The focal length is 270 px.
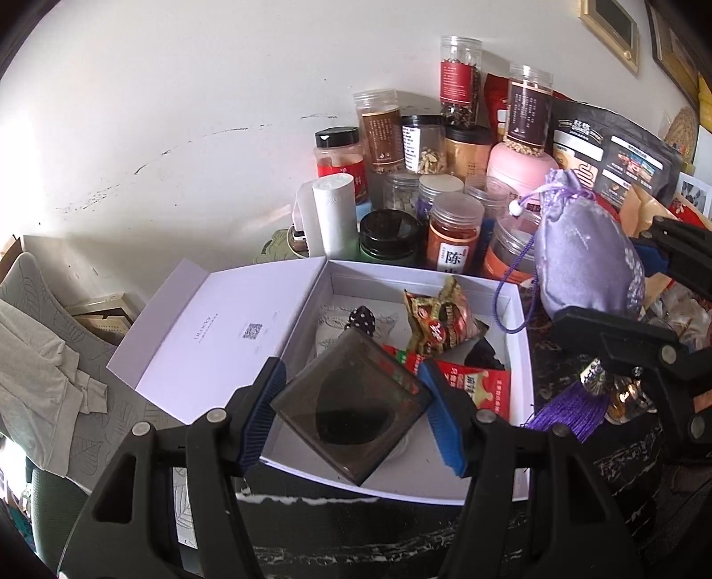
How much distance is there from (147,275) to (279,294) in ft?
1.513

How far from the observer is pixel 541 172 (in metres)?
0.270

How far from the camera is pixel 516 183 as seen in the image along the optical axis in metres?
0.295

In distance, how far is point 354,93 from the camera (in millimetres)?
332

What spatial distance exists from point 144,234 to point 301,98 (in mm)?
416

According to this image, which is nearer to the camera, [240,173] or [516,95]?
[516,95]

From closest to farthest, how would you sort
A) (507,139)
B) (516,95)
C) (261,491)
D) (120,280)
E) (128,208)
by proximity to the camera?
(261,491) < (516,95) < (507,139) < (128,208) < (120,280)

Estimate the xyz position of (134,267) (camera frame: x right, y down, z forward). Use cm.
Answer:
(-51.9, -4.9, 49.7)

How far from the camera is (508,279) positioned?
0.282 metres

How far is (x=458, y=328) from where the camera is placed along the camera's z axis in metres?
0.260

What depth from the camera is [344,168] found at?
0.356 meters

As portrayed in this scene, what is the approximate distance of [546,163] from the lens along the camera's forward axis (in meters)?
0.271

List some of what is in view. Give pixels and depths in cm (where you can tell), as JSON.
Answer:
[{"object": "open white box", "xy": [521, 339], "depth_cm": 23.8}, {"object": "white cylinder", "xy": [334, 213], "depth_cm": 31.8}, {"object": "smoky transparent square case", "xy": [352, 405]}, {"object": "box lid", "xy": [218, 333], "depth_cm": 28.8}, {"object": "red sachet", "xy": [476, 383], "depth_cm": 23.5}, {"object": "draped chair", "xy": [40, 356]}]

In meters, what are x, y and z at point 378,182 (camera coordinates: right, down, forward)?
(0.039, -0.160, 0.396)

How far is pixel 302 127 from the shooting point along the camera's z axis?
0.363 meters

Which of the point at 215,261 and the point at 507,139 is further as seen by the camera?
the point at 215,261

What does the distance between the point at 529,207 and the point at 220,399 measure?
42.5cm

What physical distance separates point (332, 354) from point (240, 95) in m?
0.410
